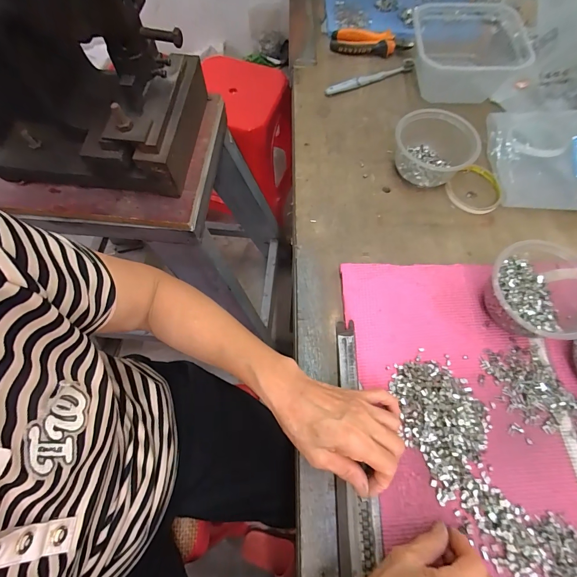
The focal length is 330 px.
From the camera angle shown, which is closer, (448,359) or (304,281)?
(448,359)

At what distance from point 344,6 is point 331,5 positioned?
0.030 meters

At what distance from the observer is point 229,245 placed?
1.222m

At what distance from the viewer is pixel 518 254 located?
39.5cm

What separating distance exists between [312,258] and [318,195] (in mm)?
110

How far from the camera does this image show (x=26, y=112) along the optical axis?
0.473m

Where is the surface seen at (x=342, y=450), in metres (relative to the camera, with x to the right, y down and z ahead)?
(0.047, 0.141, 0.285)

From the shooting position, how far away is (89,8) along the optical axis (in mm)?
345

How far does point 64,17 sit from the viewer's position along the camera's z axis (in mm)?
342

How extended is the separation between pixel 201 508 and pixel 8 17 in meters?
0.676

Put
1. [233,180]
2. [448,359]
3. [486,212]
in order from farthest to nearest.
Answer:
[233,180] > [486,212] > [448,359]

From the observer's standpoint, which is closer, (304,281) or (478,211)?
(304,281)

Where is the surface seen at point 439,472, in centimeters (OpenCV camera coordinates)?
(15.3, 18.7, 33.2)

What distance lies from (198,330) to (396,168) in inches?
14.82

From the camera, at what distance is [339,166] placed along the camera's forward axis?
0.512 meters

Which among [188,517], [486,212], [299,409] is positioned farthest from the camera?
[188,517]

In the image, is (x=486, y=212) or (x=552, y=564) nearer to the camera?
(x=552, y=564)

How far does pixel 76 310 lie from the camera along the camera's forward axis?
0.259m

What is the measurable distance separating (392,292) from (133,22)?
0.453 meters

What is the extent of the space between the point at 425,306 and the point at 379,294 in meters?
0.059

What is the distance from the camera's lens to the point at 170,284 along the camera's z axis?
1.238 feet

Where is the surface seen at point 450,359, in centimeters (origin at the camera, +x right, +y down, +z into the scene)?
(18.9, 8.3, 38.1)

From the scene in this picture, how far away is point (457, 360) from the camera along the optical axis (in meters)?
0.381
